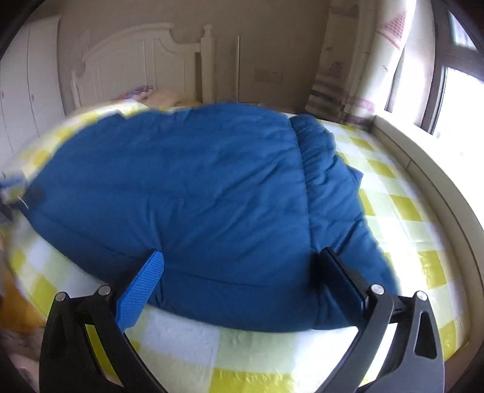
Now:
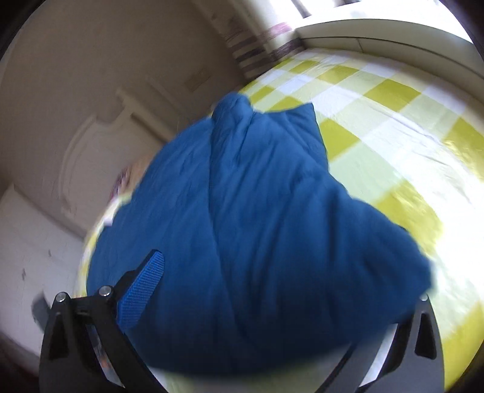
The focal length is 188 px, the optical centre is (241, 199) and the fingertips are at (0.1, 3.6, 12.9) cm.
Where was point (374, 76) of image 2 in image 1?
[402, 190]
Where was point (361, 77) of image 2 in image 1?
[394, 184]
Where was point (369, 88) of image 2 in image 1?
[395, 194]
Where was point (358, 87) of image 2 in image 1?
[389, 187]
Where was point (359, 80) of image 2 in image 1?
[393, 184]
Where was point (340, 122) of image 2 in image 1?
[368, 197]
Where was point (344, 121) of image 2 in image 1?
[371, 199]
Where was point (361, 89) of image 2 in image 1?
[390, 190]
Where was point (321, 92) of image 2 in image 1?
[366, 171]
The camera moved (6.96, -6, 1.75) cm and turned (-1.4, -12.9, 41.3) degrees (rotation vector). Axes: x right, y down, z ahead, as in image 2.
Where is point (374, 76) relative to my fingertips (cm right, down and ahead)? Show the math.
Same point in image 1: (402, 190)
Lens distortion: too large to triangulate
Depth by eye ≈ 14.9 cm
Right of the camera ≈ 16.4 cm
Down from the camera ≈ -15.2 cm
From the fingertips = (right, down, depth) - fingertips = (16.4, -15.2, 14.9) - (0.1, 3.6, 12.9) = (16.3, -18.8, 2.0) cm
Between the fingers? no
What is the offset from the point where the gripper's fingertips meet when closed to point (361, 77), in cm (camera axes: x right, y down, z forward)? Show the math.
Same point in image 1: (394, 184)
Lens distortion: too large to triangulate
Depth by eye ≈ 16.2 cm
Right of the camera ≈ 15.1 cm
Down from the camera ≈ -15.3 cm
From the fingertips = (right, down, depth) - fingertips = (15.1, -15.3, 16.2) - (0.1, 3.6, 12.9) = (15.0, -18.9, 3.3) cm
Between the fingers? no
